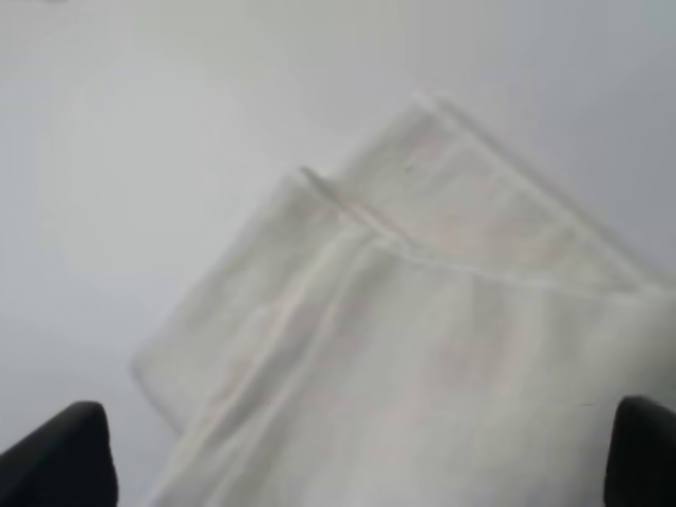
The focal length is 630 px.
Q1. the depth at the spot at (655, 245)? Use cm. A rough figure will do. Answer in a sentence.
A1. The estimated depth of the spot at (655, 245) from the camera is 27 cm.

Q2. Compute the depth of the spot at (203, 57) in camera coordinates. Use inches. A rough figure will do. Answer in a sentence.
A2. The distance from the camera to the spot at (203, 57) is 16 in.

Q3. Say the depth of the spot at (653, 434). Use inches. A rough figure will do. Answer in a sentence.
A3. In camera coordinates, the spot at (653, 434) has a depth of 4 in.

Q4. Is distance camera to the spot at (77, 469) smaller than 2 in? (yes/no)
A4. No

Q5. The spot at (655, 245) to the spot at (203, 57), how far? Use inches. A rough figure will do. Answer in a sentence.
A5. The direct distance between the spot at (655, 245) and the spot at (203, 57) works out to 11 in.

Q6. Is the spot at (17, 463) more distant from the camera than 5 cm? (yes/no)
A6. Yes

